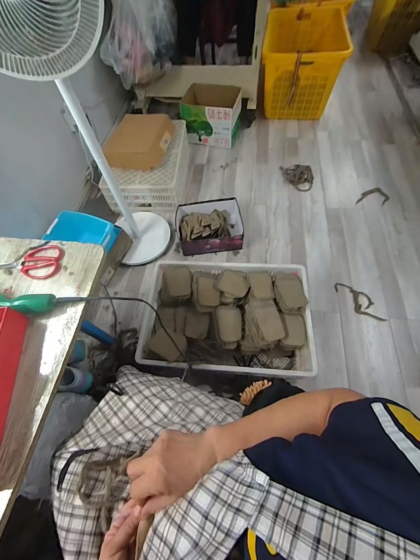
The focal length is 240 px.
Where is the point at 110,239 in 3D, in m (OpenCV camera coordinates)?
(-0.466, -0.189, 1.140)

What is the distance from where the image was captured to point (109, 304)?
1178 millimetres

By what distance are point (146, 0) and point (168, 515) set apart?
2.01 m

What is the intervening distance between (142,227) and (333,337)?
1.09 meters

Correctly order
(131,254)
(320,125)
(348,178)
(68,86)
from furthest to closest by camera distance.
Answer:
(320,125) > (348,178) > (131,254) > (68,86)

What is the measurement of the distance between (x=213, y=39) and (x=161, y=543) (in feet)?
9.15

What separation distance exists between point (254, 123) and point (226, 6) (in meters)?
0.79

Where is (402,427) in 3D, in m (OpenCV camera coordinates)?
(0.171, 0.131, 0.215)

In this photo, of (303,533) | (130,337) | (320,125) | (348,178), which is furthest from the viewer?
(320,125)

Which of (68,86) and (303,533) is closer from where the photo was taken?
(303,533)

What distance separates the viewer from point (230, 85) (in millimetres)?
1686

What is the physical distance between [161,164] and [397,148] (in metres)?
1.56

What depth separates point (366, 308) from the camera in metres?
1.07

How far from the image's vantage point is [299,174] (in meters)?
1.50

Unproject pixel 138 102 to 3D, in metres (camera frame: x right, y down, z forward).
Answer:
(-0.552, -1.373, 1.878)

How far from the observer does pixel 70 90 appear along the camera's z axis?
71.8cm

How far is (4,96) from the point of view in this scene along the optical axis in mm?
1049

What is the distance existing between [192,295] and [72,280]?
46.1 cm

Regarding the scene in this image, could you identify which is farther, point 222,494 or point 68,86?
point 68,86

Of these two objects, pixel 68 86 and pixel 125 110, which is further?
pixel 125 110

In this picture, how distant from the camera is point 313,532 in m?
0.17

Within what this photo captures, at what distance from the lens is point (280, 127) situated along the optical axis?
1846mm

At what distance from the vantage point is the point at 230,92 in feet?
5.61
